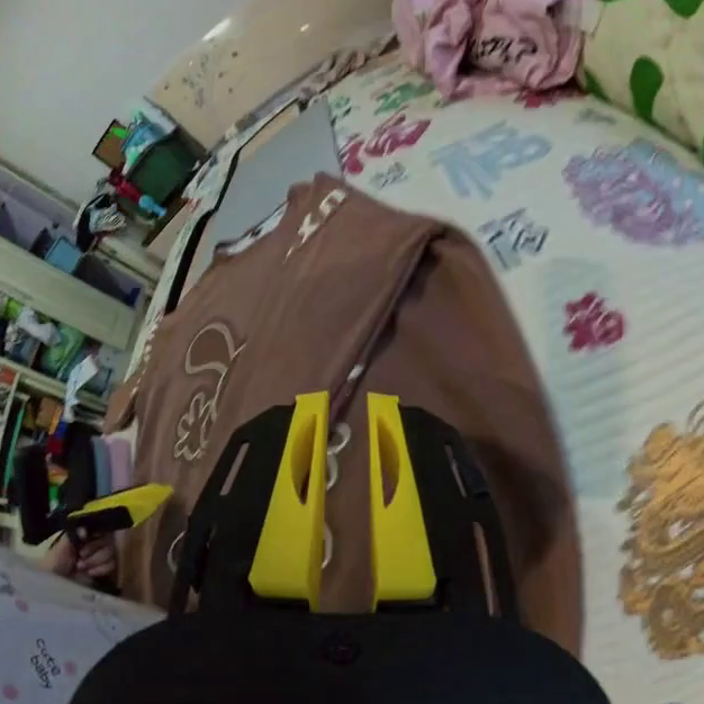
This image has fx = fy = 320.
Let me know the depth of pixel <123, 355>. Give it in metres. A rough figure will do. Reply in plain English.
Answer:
Pixel <123, 355> is at a depth of 2.54 metres.
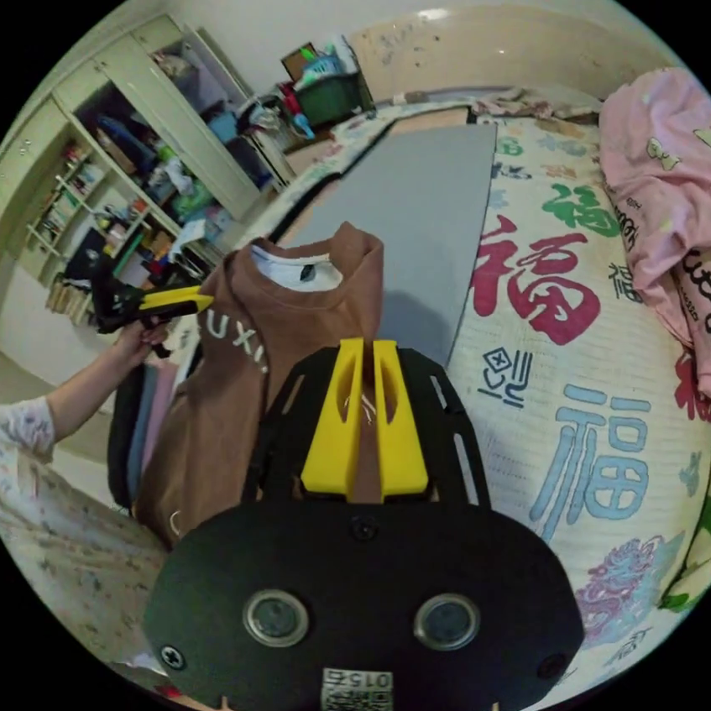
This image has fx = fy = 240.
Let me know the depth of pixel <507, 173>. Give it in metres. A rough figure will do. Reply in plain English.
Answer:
Pixel <507, 173> is at a depth of 0.38 metres.
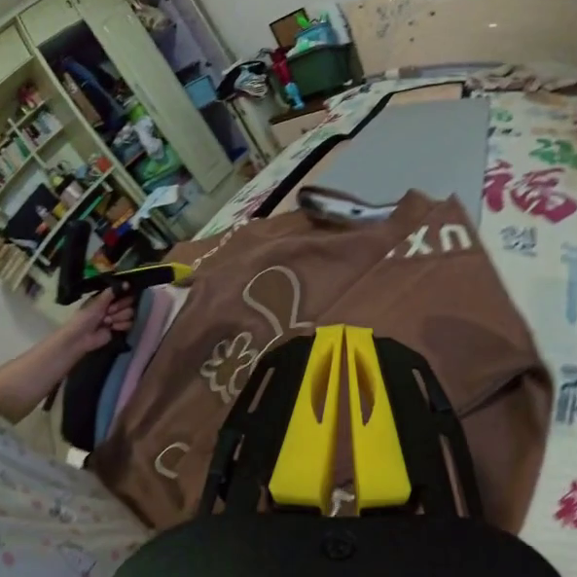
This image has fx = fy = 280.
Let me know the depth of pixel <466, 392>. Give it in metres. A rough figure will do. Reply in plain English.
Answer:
Pixel <466, 392> is at a depth of 0.22 metres.
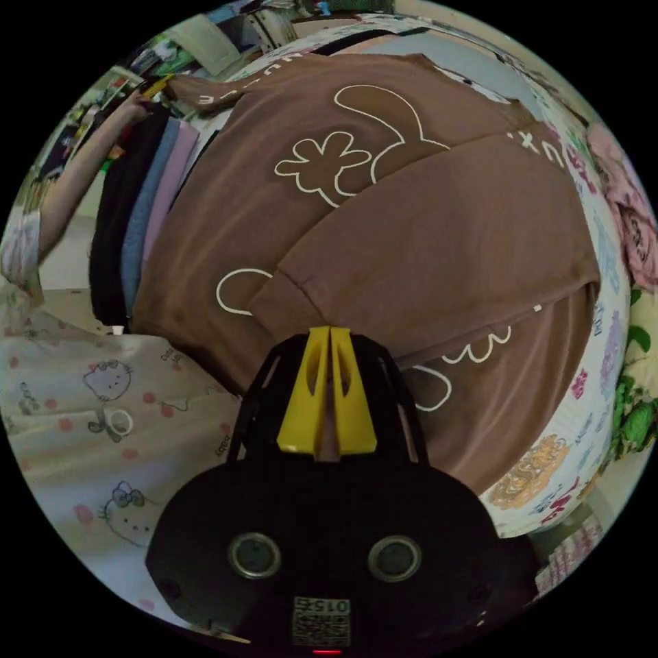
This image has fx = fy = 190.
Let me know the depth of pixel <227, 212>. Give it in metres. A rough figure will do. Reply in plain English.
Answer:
Pixel <227, 212> is at a depth of 0.20 metres.
